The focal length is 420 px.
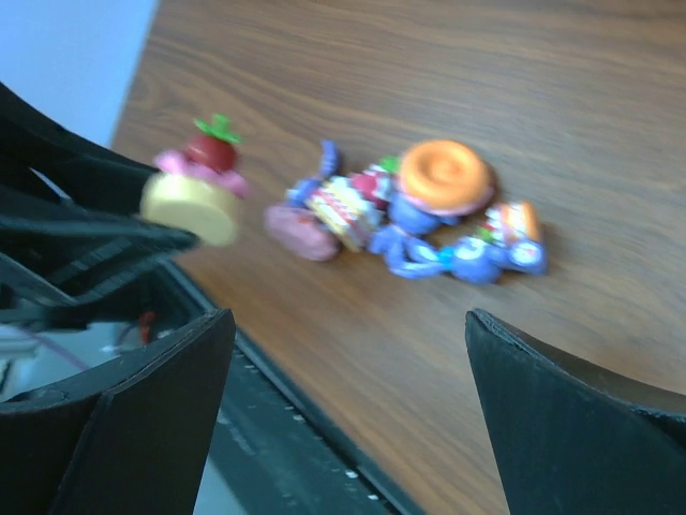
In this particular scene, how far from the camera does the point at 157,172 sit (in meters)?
0.26

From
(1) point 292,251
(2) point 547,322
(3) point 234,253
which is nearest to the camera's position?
(2) point 547,322

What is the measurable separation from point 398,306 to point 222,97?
33.5 cm

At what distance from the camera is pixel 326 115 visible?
383 mm

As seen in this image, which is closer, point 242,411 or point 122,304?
point 242,411

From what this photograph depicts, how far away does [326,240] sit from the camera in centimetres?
32.9

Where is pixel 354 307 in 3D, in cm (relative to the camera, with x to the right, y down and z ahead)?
(0.2, 3.5, 34.3)

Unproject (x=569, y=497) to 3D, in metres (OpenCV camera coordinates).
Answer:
(0.041, 0.044, 0.078)

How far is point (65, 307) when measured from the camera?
16.24 inches

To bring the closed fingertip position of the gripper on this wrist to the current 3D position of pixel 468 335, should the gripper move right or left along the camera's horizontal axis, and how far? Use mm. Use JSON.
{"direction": "right", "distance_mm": 42}

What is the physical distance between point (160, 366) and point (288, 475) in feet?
1.01

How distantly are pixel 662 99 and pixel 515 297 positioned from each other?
0.14 m

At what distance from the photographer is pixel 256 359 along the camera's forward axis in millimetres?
405

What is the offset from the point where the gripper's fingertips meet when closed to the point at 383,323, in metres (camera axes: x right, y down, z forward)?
(0.026, 0.028, 0.177)

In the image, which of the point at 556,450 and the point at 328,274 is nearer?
the point at 556,450

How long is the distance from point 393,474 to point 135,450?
264 mm

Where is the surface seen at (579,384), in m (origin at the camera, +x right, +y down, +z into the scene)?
(0.043, 0.023, 0.078)

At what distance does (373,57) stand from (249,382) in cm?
31.6

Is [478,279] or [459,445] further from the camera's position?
[459,445]

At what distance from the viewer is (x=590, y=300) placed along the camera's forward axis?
0.800ft

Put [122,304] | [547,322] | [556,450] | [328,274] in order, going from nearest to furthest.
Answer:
[556,450] < [547,322] < [328,274] < [122,304]

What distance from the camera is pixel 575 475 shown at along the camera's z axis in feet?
0.25

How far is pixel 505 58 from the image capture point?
11.36 inches

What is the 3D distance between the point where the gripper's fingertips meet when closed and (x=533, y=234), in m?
0.14

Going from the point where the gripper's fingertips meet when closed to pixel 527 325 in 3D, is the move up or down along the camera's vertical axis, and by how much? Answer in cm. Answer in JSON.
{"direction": "down", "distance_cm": 2.1}

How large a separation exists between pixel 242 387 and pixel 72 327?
0.636 ft

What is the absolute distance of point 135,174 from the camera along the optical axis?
0.25 meters
